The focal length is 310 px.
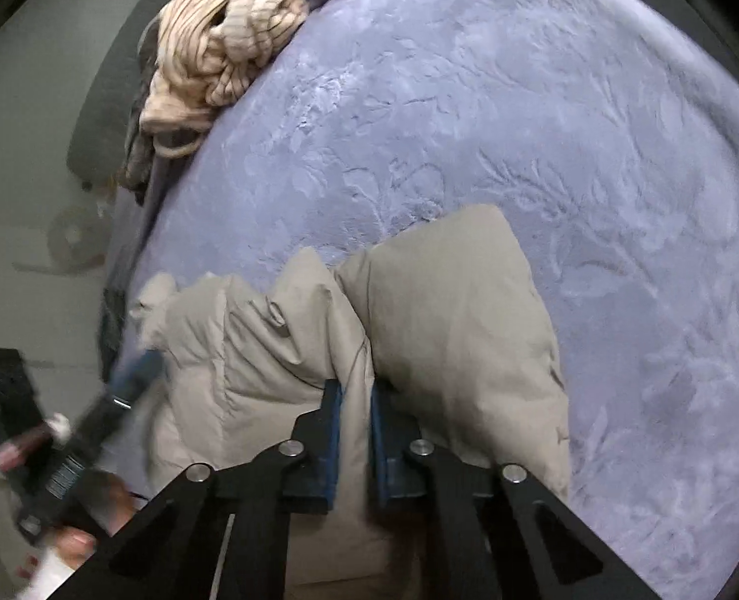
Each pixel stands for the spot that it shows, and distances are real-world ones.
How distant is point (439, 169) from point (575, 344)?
13.7 cm

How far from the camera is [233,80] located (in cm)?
40.3

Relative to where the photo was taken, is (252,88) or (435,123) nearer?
(435,123)

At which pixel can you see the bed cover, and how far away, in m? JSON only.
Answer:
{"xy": [510, 125], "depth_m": 0.156}

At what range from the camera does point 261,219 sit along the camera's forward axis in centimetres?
29.4

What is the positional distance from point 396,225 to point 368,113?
0.124 meters

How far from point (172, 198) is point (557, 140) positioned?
0.700 meters

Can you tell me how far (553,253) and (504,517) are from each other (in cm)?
13.9

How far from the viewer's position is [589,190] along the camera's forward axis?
0.125 m

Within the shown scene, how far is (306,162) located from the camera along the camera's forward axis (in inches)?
10.74

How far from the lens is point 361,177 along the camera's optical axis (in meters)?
0.228

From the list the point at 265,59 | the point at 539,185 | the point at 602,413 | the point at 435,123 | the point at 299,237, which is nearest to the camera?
the point at 602,413

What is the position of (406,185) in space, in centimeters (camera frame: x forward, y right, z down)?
(20.0, 2.6, -8.0)

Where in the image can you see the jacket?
(461, 322)

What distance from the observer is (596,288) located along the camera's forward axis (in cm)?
12.9

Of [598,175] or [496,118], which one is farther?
[496,118]

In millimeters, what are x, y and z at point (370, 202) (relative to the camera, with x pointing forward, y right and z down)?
(220, 2, -73)

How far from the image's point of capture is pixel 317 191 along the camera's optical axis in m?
0.253

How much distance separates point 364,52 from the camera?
256 mm
